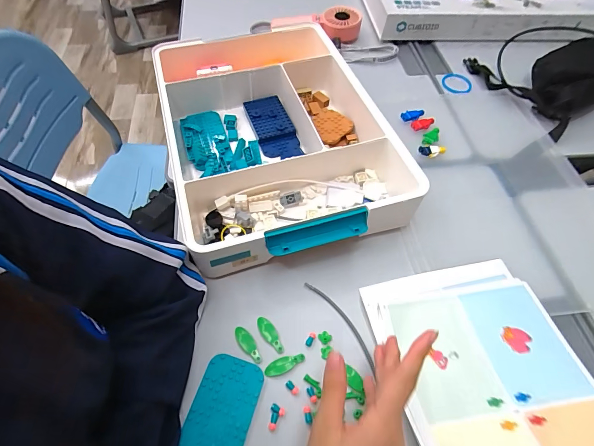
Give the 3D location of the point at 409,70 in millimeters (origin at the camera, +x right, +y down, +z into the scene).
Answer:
(215, -295, 668)

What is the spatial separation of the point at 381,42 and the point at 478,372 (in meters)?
0.627

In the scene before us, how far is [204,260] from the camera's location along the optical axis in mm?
374

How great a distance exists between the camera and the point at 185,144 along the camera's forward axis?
52.1 cm

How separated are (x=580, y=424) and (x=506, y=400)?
0.061 metres

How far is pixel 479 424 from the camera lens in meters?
0.336

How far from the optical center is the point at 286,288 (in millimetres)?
422

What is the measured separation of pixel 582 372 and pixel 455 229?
0.204 metres

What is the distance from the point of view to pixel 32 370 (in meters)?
0.188

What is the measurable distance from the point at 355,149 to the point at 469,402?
1.055 ft

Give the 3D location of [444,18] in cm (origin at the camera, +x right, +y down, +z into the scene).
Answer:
(30.0, -42.1, 71.3)

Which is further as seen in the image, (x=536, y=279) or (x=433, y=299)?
(x=536, y=279)

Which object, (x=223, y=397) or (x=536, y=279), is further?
(x=536, y=279)

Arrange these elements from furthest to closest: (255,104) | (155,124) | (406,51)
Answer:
(155,124) → (406,51) → (255,104)

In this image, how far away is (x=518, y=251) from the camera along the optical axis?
0.477 meters

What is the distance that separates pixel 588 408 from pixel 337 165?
0.373m

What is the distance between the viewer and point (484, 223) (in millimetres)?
496

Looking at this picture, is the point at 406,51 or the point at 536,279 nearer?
the point at 536,279

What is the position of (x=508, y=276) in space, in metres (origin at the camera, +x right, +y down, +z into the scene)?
(0.262, 0.067, 0.438)

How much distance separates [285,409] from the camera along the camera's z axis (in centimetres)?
34.8

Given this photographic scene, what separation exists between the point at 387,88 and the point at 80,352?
2.067 feet

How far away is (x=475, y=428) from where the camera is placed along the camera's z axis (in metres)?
0.333

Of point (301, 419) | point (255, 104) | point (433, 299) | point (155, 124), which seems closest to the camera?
point (301, 419)
